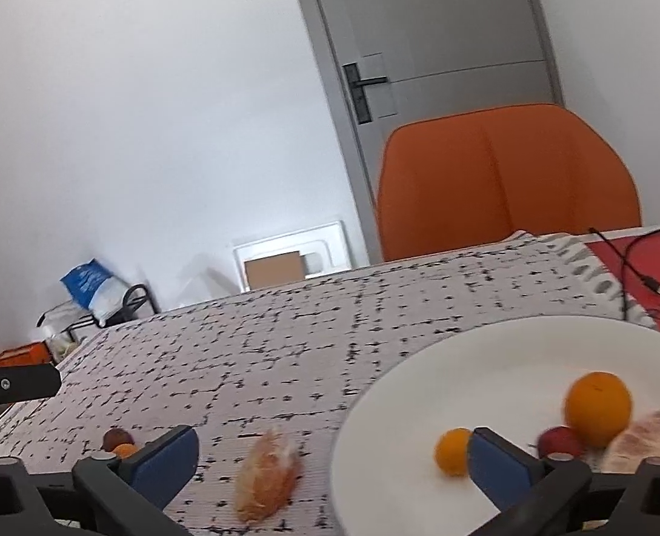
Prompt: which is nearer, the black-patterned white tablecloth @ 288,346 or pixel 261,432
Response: Pixel 261,432

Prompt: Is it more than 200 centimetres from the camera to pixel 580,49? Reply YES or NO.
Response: NO

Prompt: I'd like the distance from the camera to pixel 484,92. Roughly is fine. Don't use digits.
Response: One hundred fifty-three centimetres

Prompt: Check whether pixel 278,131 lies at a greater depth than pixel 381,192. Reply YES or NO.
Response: YES

